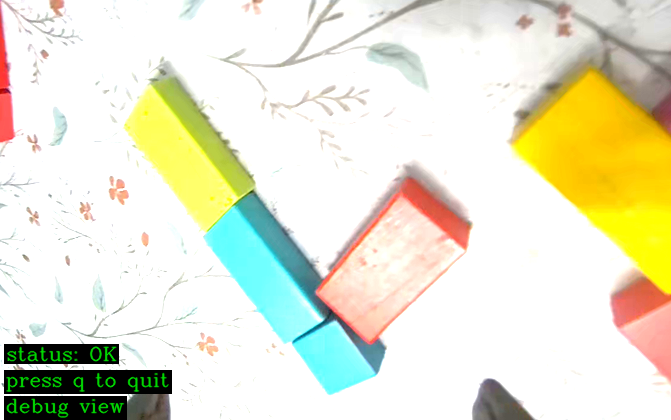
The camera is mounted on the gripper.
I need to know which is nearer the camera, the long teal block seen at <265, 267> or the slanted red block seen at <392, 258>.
The slanted red block.
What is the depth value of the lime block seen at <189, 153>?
17.2 cm.
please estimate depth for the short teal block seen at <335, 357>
18.3 cm.
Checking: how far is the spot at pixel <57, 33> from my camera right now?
19.7 cm.
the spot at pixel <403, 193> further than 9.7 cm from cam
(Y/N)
Y.
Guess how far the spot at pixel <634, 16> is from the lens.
10.9 cm.
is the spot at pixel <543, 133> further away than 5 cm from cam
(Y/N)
Y.
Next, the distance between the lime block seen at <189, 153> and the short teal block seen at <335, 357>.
10.3 cm.
